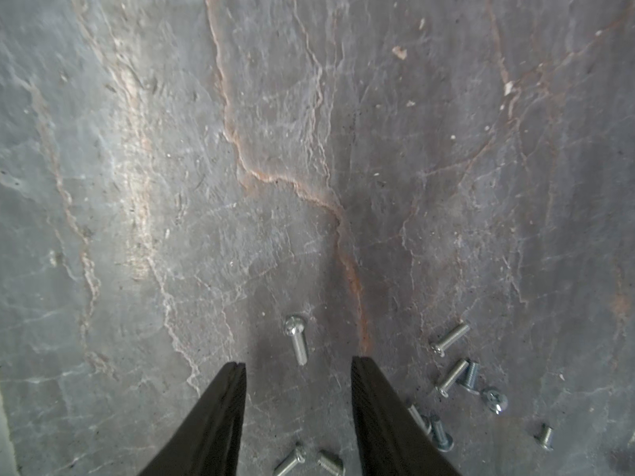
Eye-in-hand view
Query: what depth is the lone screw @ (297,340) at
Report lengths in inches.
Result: 5.2 inches.
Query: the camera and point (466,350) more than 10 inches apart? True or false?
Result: False.
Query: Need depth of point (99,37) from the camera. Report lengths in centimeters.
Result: 8.3 centimeters.
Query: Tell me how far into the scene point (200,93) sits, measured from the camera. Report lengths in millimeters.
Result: 95 millimeters.
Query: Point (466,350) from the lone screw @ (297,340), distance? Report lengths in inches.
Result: 4.0 inches.
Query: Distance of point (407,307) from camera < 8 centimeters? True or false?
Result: False.
